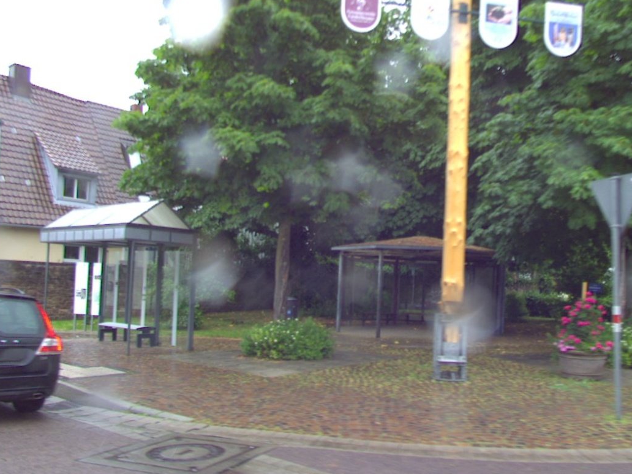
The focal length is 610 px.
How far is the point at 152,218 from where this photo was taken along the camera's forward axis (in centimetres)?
1398

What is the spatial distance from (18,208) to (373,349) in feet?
57.4

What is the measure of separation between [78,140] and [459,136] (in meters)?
23.9

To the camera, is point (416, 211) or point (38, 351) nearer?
point (38, 351)

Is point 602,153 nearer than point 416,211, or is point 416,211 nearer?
point 602,153

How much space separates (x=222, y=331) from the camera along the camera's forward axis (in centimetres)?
1835

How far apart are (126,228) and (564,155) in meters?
8.35

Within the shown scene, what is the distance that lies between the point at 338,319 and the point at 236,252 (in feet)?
21.2

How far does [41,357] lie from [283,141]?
4989mm

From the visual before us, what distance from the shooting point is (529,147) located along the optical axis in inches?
454

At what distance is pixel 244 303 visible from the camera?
88.0ft

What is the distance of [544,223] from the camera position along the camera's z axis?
1357 cm

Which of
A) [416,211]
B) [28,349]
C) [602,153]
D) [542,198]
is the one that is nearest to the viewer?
[28,349]

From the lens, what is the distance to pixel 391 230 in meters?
23.3

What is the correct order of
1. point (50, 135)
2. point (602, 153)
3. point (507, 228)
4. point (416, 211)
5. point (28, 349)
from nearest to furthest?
point (28, 349) < point (602, 153) < point (507, 228) < point (416, 211) < point (50, 135)

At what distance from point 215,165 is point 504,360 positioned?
6.81 m

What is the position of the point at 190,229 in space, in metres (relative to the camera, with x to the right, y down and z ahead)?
(-2.64, -0.13, 13.24)

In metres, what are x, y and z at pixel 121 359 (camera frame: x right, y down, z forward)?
(-3.65, 2.25, 11.68)

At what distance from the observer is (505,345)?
14.9 metres

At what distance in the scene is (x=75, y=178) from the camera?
27.2 m

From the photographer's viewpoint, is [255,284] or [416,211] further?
[255,284]

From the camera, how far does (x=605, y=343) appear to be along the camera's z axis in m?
9.68

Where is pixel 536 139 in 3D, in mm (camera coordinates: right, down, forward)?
(4774, -2052, 13037)
